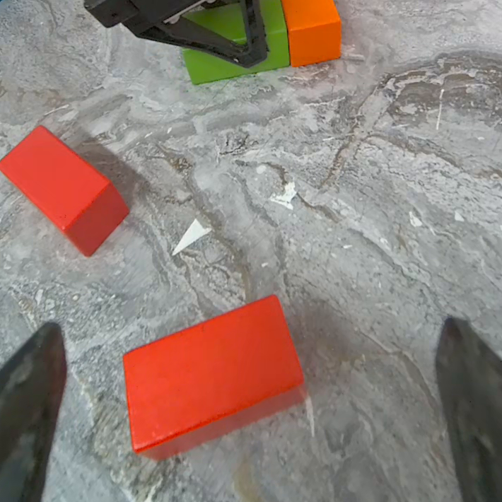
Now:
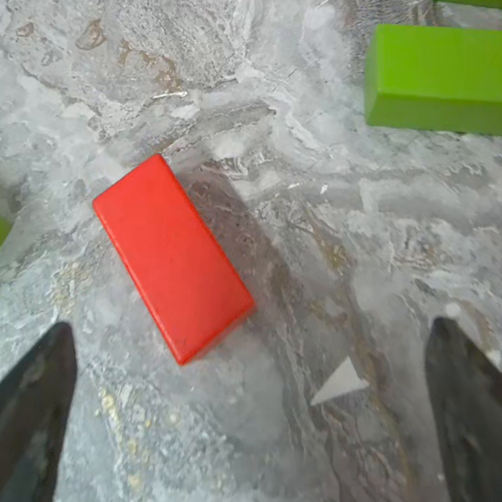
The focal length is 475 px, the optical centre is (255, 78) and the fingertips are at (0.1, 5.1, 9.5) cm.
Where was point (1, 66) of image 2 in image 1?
out of view
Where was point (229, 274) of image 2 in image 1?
[106, 184]
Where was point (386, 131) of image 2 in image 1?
[207, 85]
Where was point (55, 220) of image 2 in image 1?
out of view
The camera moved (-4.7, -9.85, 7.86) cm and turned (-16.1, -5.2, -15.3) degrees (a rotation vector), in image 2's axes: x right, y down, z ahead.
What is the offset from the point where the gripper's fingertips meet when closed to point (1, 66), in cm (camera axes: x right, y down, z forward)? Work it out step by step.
Same point in image 1: out of view, so can't triangulate
Depth ≈ 22.1 cm
Right of the camera = (x - centre x) · depth / focal length = (1 - 255) · 22.1 / 475 = -11.8 cm
Down from the camera = (y - centre y) · depth / focal length = (66 - 78) · 22.1 / 475 = -0.6 cm
From the fingertips = (right, down, depth) - fingertips = (-11.8, -0.6, 22.1) - (0.1, 5.1, 9.5) = (-11.9, -5.7, 12.6) cm
Between the fingers? no
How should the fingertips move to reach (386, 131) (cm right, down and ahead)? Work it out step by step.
Same point in image 1: (207, 85)
Lens distortion: small
Corrected for the turn = (207, 85) rotated by (16.1, 5.2, 15.3) degrees = (267, -57)
Shift in y = -57 - 131 = -188 px
Pixels from centre = -57 - 78 = -135 px
Depth = (focal length · move down - pixels from centre · move ahead) / shift = (475 · (-9.85) - (-135) · 7.86) / (-188) = (-4678.75 - (-1061.1)) / (-188) = -3617.65 / (-188) = 19.2 cm
Right of the camera ≈ 5.4 cm
Down from the camera ≈ 2.0 cm
From the fingertips = (right, down, depth) - fingertips = (5.4, 2.0, 19.2) - (0.1, 5.1, 9.5) = (5.3, -3.1, 9.7) cm
Between the fingers? no
